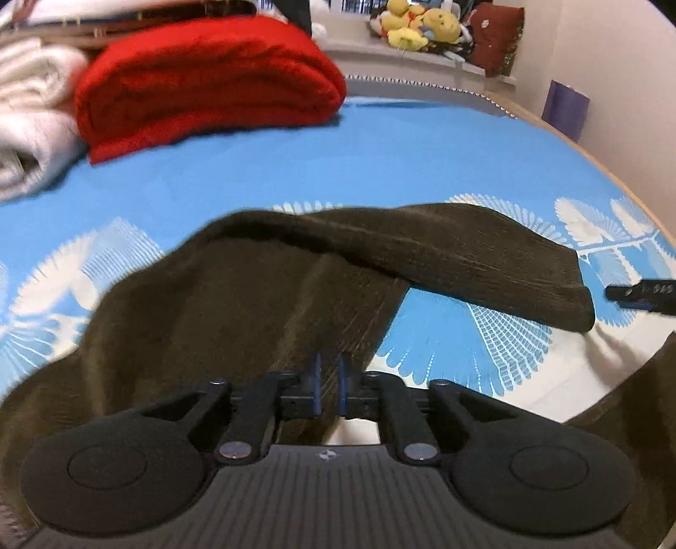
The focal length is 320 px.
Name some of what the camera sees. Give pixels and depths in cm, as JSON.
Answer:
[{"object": "folded red blanket", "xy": [203, 80], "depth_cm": 45.4}]

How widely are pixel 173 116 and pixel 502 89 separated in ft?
4.489

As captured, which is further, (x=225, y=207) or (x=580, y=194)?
(x=580, y=194)

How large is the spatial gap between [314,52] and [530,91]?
3.796 feet

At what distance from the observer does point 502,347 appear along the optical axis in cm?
28.2

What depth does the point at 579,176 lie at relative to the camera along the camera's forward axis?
0.636 m

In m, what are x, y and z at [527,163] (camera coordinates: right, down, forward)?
(0.487, -0.296, 0.625)

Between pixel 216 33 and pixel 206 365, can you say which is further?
pixel 216 33

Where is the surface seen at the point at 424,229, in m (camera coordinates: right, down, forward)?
(0.114, -0.066, 0.367)

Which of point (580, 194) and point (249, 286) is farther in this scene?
point (580, 194)

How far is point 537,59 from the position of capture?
91.4cm

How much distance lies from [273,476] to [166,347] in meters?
0.233

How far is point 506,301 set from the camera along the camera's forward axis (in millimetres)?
306

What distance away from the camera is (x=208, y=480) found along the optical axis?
0.162 ft

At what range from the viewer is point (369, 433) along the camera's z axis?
215mm

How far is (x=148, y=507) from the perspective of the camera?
0.124ft

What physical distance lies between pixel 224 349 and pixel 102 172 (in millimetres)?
505

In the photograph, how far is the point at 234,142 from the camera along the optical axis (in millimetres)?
549
